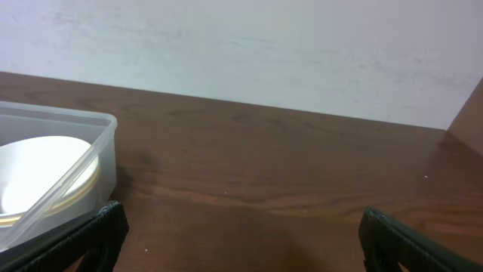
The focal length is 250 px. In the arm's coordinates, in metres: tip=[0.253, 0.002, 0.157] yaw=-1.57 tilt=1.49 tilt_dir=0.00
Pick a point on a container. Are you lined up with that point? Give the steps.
Container: pixel (29, 121)
Going straight down, the gripper lands: below the image
Offset right in the image ≈ -0.246 m
Offset up in the image ≈ 0.188 m
Image right, in the arm's axes = (cos(yaw), sin(yaw)) = (cos(-1.57), sin(-1.57)) = (0.001, -1.000)
Image up, in the arm's axes = (-sin(yaw), cos(yaw)) = (1.000, 0.001)
Move = offset right · image right + offset up · image up = -0.246 · (0.001, -1.000) + 0.188 · (1.000, 0.001) = (0.188, 0.246) m
New position = tip + move = (0.253, 0.002) + (0.188, 0.246) = (0.441, 0.248) m
Length of the move = √(0.188² + 0.246²) = 0.310 m
Lined up (within 0.02 m)? 0.310 ≥ 0.02, so no
